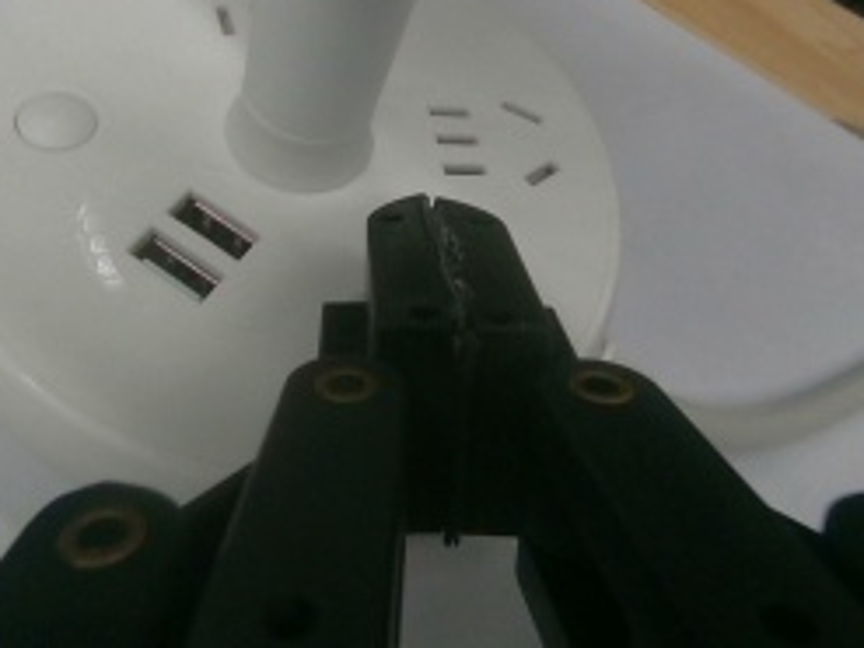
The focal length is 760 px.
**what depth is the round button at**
11.7 cm

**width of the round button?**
1.2 cm

